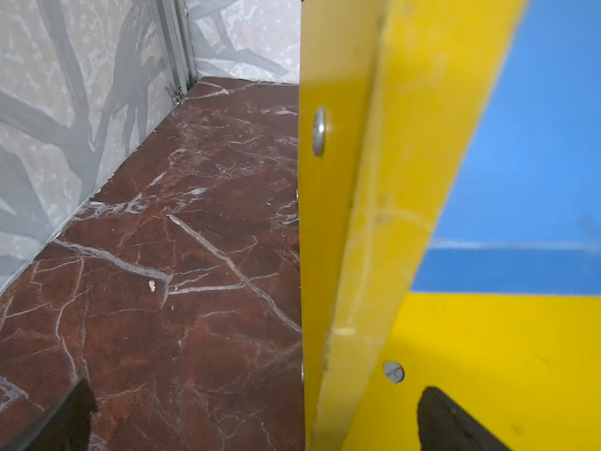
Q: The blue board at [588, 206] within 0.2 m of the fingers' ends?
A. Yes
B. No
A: A
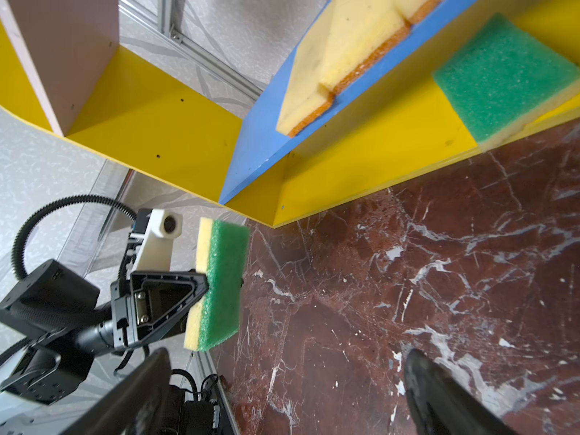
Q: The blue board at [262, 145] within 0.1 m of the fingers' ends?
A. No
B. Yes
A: A
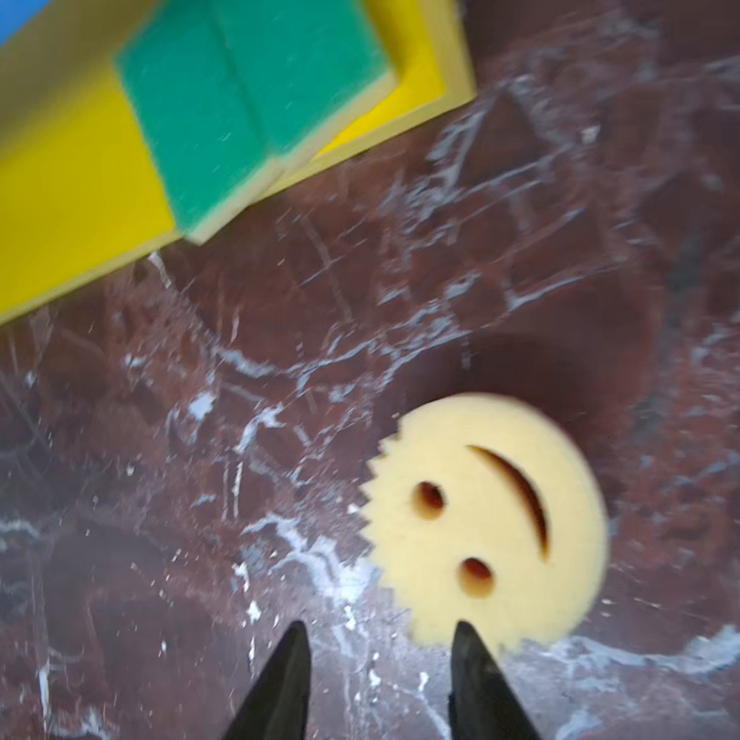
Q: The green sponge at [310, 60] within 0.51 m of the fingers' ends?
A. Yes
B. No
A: A
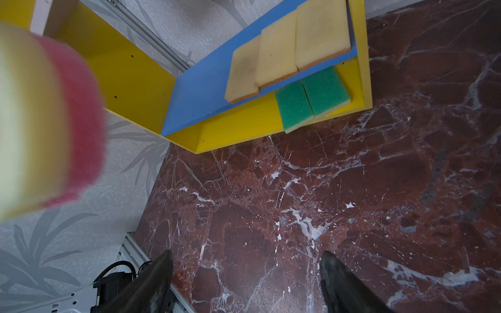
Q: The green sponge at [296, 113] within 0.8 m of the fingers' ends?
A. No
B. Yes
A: B
